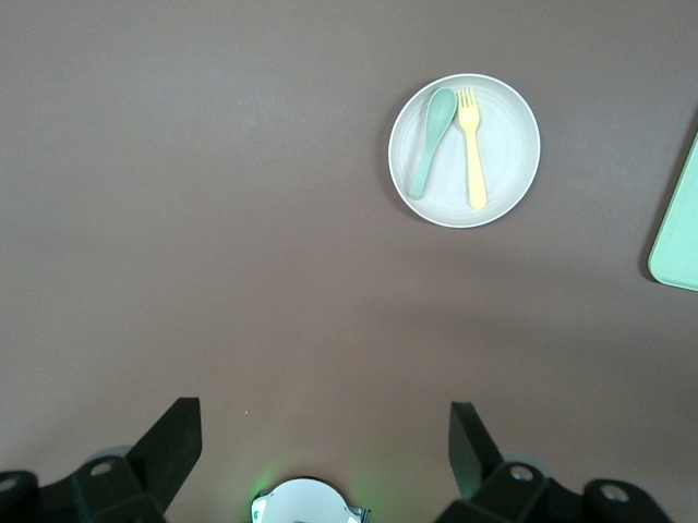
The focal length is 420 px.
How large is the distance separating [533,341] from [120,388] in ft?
2.184

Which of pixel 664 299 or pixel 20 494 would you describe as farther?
pixel 664 299

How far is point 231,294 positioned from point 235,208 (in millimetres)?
132

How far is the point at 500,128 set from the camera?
1.879 feet

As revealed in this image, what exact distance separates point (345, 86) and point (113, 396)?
0.613m

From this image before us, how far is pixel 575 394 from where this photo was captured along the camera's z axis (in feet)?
2.138

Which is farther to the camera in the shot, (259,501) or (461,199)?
(259,501)

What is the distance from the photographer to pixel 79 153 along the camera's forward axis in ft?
2.005

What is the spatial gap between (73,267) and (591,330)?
2.615ft

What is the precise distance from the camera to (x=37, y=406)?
70.8cm

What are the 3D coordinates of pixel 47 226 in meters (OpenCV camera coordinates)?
(-0.464, -0.061, 0.638)

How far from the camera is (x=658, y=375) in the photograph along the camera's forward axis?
0.638 metres

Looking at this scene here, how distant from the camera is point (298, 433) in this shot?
0.693m

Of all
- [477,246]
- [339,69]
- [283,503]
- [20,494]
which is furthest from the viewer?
[283,503]

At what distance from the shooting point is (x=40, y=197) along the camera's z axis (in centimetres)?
62.9

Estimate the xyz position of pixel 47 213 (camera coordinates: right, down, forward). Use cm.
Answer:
(-46.1, -8.1, 63.3)

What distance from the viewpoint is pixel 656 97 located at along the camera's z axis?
55.5cm

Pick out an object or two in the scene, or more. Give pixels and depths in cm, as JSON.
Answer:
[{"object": "teal spoon", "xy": [428, 142], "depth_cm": 56.6}, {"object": "pale yellow fork", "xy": [474, 153], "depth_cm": 57.5}, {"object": "pale green rectangular tray", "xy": [681, 240], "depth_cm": 58.5}, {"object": "speckled off-white plate", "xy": [507, 142], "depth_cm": 57.6}]
